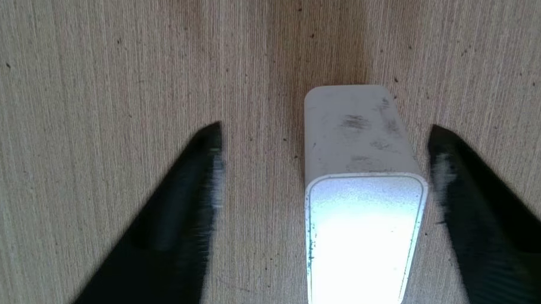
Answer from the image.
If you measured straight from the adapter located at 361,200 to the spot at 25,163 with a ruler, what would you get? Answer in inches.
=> roughly 5.2 in
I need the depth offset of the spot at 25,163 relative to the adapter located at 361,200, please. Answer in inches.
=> The gap is 2.8 in.
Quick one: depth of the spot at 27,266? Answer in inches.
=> 6.6 in, roughly.
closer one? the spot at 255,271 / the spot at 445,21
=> The spot at 445,21.
